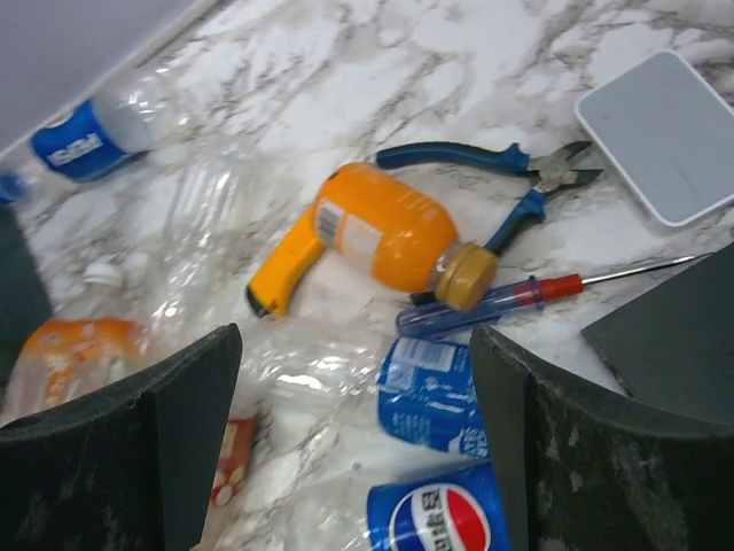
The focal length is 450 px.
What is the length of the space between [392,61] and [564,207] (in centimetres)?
18.3

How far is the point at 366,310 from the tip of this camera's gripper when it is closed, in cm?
18.1

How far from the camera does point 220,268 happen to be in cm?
37.7

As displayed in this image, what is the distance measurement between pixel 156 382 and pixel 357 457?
0.239 meters

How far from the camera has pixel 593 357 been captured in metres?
0.278

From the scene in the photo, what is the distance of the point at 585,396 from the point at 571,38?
325 millimetres

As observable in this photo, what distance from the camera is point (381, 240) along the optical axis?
0.875 feet

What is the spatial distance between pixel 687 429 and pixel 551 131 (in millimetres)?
292

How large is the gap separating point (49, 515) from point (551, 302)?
0.920 feet

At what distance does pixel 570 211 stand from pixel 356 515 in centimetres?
25.1

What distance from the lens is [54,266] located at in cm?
43.9

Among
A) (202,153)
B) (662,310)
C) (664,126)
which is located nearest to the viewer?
(662,310)

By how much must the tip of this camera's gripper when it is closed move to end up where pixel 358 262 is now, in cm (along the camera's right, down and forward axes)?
(-0.2, -3.0, 13.6)

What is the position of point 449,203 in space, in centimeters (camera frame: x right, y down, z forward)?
(5.7, -5.4, 32.6)

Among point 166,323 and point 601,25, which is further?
point 166,323

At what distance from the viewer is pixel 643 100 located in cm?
27.9

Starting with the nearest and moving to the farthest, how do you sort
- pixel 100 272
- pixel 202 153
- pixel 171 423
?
pixel 171 423
pixel 100 272
pixel 202 153

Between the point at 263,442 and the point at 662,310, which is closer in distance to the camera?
the point at 662,310

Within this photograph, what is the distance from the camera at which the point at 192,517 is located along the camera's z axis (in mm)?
111

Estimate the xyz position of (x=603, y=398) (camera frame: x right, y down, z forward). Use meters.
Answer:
(0.044, 0.023, 0.084)

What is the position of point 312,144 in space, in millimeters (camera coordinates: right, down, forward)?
(-48, -112, 373)

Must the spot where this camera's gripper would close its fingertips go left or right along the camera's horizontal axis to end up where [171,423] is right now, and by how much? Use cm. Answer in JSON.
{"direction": "left", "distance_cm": 3.9}

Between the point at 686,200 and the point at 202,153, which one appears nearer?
the point at 686,200

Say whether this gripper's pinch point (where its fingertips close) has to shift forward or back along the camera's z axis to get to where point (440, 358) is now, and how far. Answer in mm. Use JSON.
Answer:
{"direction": "forward", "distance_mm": 105}

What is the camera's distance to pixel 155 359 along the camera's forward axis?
0.365 m

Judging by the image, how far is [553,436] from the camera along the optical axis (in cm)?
8.1

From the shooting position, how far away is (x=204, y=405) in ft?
0.392
